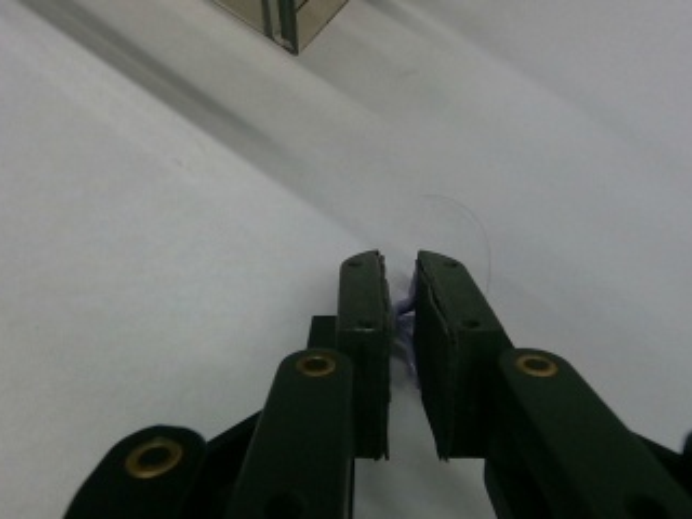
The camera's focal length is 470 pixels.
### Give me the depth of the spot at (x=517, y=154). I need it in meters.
approx. 0.134 meters

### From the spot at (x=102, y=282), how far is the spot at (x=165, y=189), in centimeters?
approx. 2.7 centimeters

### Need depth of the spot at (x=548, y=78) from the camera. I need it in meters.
approx. 0.146 meters

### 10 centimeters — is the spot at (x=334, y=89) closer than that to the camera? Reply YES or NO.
NO

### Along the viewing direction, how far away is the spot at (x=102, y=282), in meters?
approx. 0.109 meters

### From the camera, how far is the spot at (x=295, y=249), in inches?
approx. 4.6 inches

